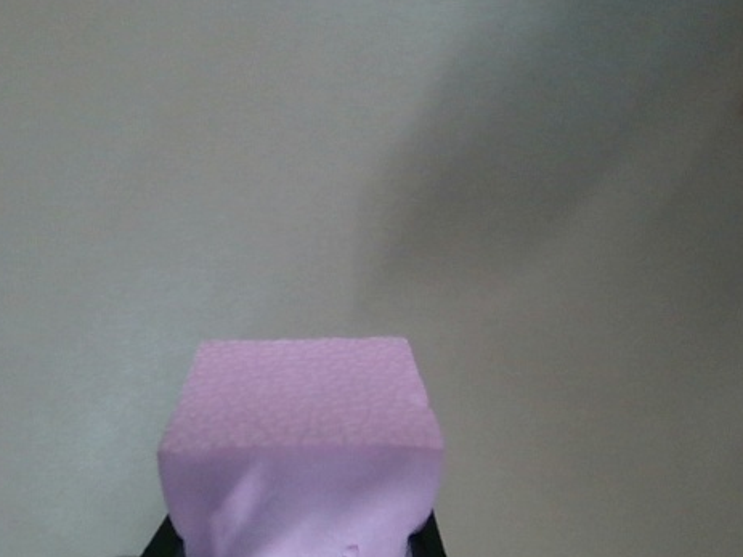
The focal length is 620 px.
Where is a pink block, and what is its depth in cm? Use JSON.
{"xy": [302, 448], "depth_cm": 13.0}
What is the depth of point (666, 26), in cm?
28.6
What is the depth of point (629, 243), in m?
0.312
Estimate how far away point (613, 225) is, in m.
0.310
